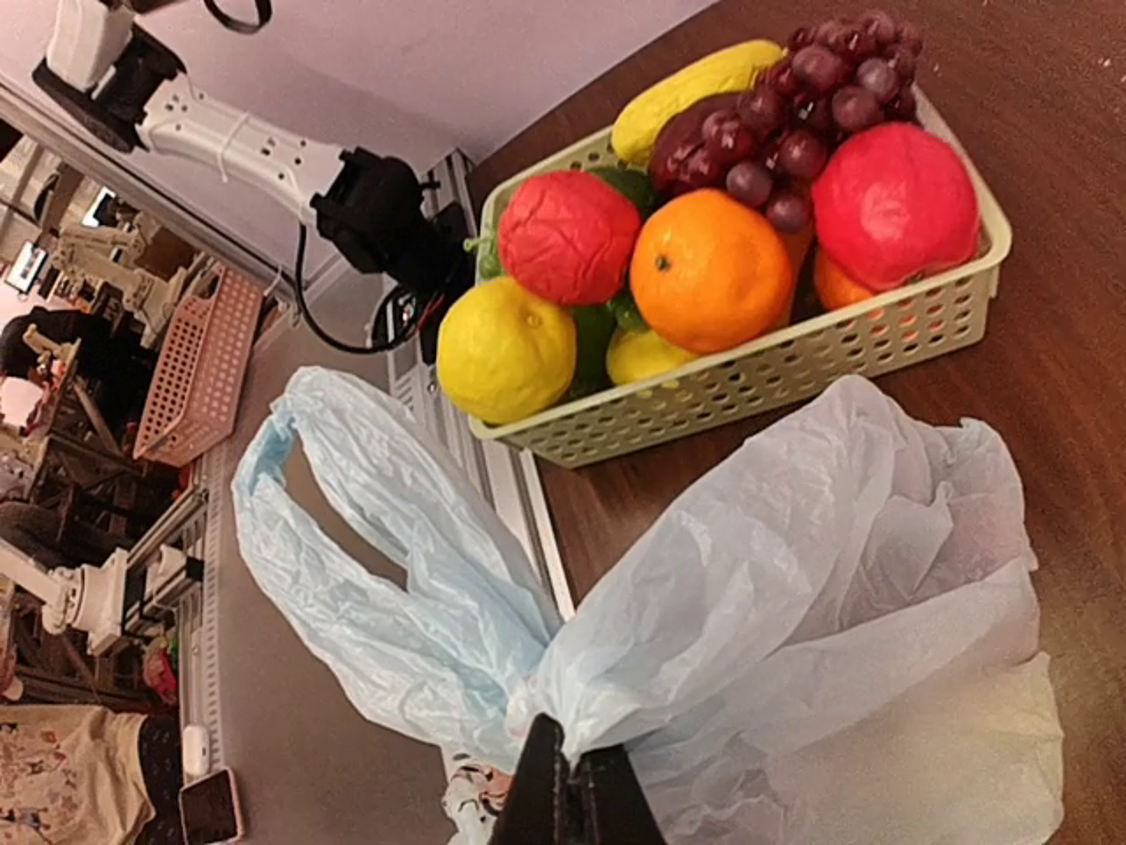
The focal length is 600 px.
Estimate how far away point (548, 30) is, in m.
0.551
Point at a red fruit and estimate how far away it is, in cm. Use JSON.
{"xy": [892, 194], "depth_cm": 20.2}
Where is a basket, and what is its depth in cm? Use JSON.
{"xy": [912, 324], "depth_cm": 24.9}
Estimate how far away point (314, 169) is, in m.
0.423
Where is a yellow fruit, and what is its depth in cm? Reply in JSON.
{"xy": [505, 342], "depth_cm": 28.4}
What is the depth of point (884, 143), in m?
0.203
